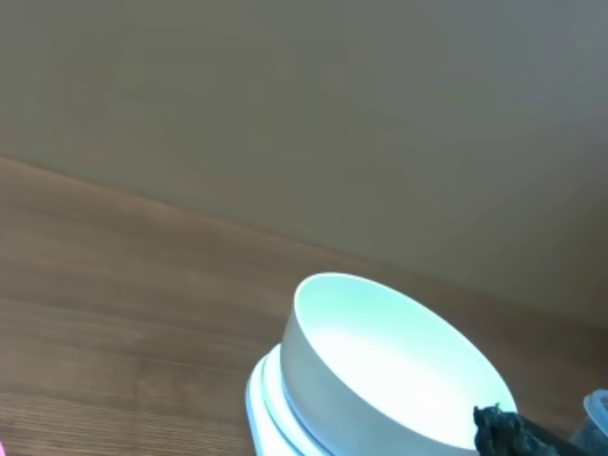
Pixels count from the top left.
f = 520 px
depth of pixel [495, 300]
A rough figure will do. 830 millimeters
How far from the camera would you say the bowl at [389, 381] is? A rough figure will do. 426 millimeters
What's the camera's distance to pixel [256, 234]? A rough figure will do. 660 millimeters
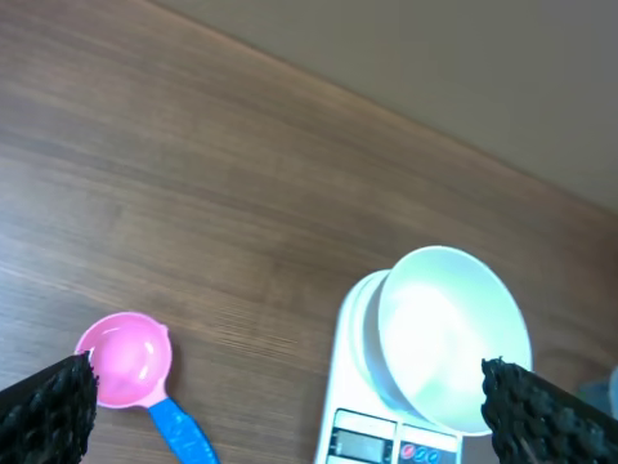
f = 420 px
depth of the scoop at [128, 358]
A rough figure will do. 355 millimeters
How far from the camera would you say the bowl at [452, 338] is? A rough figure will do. 443 millimeters
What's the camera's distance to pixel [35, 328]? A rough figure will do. 343 millimeters
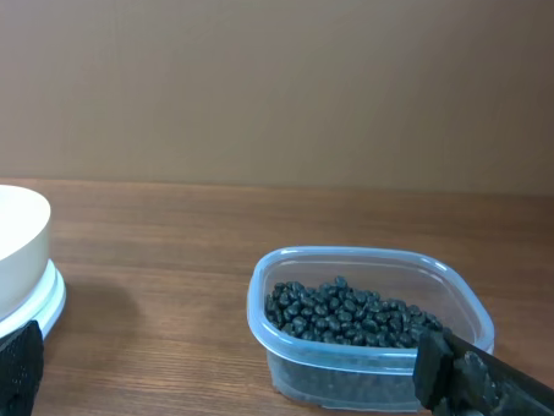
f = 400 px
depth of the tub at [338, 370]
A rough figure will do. 244 millimeters
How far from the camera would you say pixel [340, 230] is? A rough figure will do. 522 millimeters
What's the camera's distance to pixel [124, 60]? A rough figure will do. 540 millimeters
